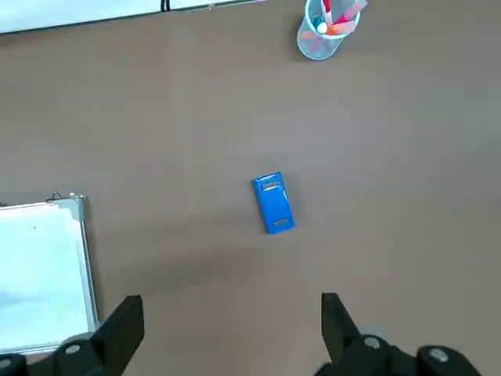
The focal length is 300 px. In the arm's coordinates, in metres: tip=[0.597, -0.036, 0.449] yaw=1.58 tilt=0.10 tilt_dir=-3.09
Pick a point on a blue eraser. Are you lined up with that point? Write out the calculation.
Blue eraser: pixel (268, 186)
Where the gripper would land: (249, 213)
Error right in the picture: about 0.038 m
Error up in the picture: about 0.055 m
Picture right, in the arm's axes = (cos(yaw), sin(yaw)) = (cos(1.58), sin(1.58)) = (-0.009, 1.000)
Picture up, in the arm's axes = (-sin(yaw), cos(yaw)) = (-1.000, -0.009)
Move = error right * picture right + error up * picture up = 0.038 * (-0.009, 1.000) + 0.055 * (-1.000, -0.009) = (-0.055, 0.038) m
Target = tip + move = (0.597, -0.036) + (-0.055, 0.038) = (0.542, 0.002) m
Distance to move = sqrt((-0.055)^2 + 0.038^2) = 0.067 m
Lined up (within 0.02 m)? 0.067 >= 0.02, so no
